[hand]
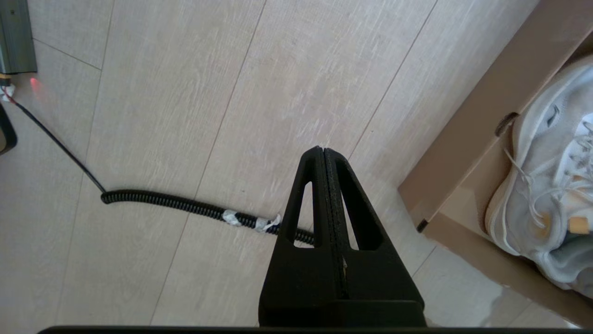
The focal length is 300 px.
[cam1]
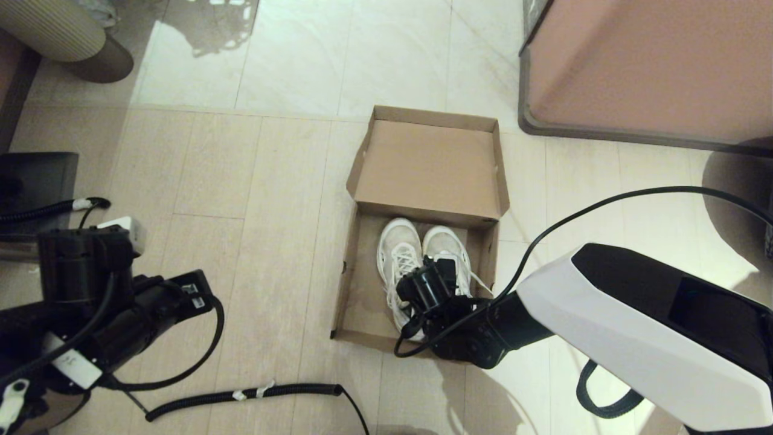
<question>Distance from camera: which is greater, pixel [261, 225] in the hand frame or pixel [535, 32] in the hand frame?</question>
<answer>Pixel [261, 225] in the hand frame.</answer>
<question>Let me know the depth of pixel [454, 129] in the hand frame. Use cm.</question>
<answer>36.8 cm.</answer>
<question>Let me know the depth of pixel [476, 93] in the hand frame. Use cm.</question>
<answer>35.6 cm.</answer>
